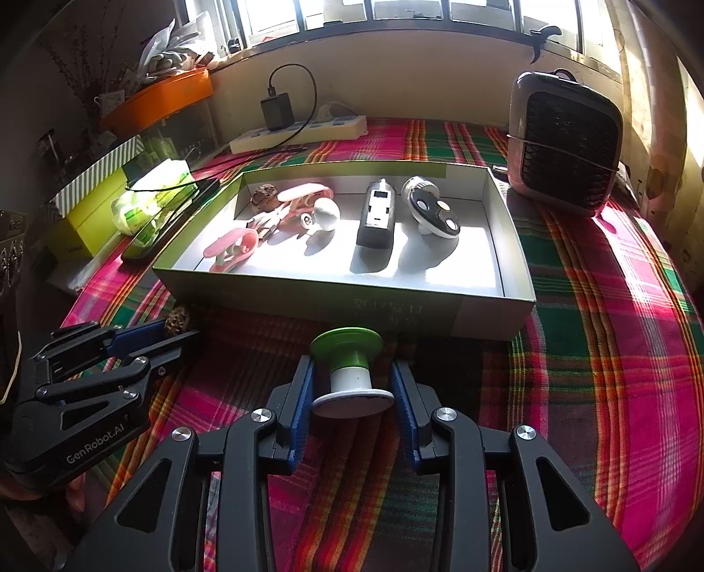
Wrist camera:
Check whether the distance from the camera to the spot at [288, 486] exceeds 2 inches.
Yes
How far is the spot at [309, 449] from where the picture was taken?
From the viewpoint of this photo, the spot at [309, 449] is 4.4 inches away.
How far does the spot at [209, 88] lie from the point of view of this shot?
The estimated depth of the spot at [209, 88] from the camera is 16.0 inches.
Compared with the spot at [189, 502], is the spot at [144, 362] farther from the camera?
Yes
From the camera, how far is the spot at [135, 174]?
The spot at [135, 174] has a depth from the camera of 16.6 inches.
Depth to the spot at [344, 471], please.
The camera sees the spot at [344, 471] at a depth of 4.1 inches.
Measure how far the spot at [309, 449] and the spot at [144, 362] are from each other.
The spot at [309, 449] and the spot at [144, 362] are 3.6 inches apart.
